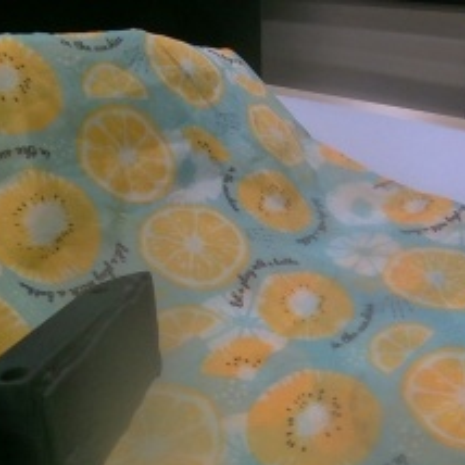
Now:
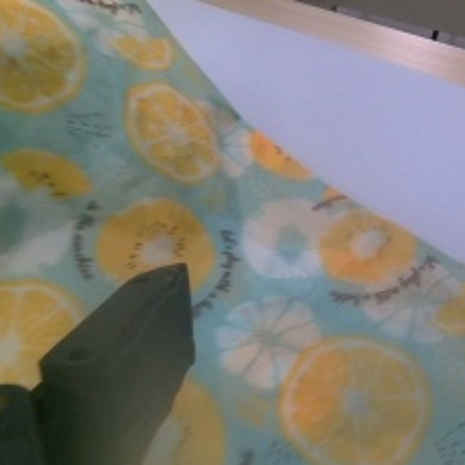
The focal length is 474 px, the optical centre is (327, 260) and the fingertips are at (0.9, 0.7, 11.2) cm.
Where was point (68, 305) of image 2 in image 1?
[229, 222]
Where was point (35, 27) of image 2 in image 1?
[197, 59]
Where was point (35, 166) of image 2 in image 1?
[200, 138]
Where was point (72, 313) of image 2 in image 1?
[233, 228]
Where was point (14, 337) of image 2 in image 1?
[197, 238]
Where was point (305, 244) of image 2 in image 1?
[372, 207]
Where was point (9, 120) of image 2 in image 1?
[187, 108]
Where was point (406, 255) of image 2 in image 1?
[447, 206]
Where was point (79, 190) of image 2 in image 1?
[223, 158]
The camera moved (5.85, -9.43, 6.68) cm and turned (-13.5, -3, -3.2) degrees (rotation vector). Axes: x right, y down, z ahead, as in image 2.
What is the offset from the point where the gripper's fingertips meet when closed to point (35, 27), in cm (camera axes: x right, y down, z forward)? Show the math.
Same point in image 1: (197, 59)
Lens distortion: small
Corrected for the turn = (197, 59) rotated by (13.5, 3, 3.2) degrees = (223, -94)
Parallax in x = 223 − 35 = 188 px
Pixels from centre = 223 − 327 = -104 px
Depth = (focal length × move right − pixels from centre × move ahead) / parallax = (474 × 5.85 − (-104) × 6.68) / 188 = (2772.9 − (-694.72)) / 188 = 3467.62 / 188 = 18.4 cm
Right of the camera ≈ -11.4 cm
Down from the camera ≈ -9.2 cm
From the fingertips = (right, down, depth) − fingertips = (-11.4, -9.2, 18.4) − (0.9, 0.7, 11.2) = (-12.3, -9.9, 7.2) cm
If I closed now, would that point be between the fingertips? no
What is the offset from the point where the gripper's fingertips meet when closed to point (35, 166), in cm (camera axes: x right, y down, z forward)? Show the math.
Same point in image 1: (200, 138)
Lens distortion: small
Corrected for the turn = (200, 138) rotated by (13.5, 3, 3.2) degrees = (226, 4)
Parallax in x = 226 − 35 = 191 px
Pixels from centre = 226 − 327 = -101 px
Depth = (focal length × move right − pixels from centre × move ahead) / parallax = (474 × 5.85 − (-101) × 6.68) / 191 = (2772.9 − (-674.68)) / 191 = 3447.58 / 191 = 18.1 cm
Right of the camera = (x − centre x) × depth / focal length = (35 − 327) × 18.1 / 474 = -11.2 cm
Down from the camera = (y − centre y) × depth / focal length = (166 − 260) × 18.1 / 474 = -3.6 cm
From the fingertips = (right, down, depth) − fingertips = (-11.2, -3.6, 18.1) − (0.9, 0.7, 11.2) = (-12.1, -4.3, 6.9) cm
If I closed now, would that point be between the fingertips? no
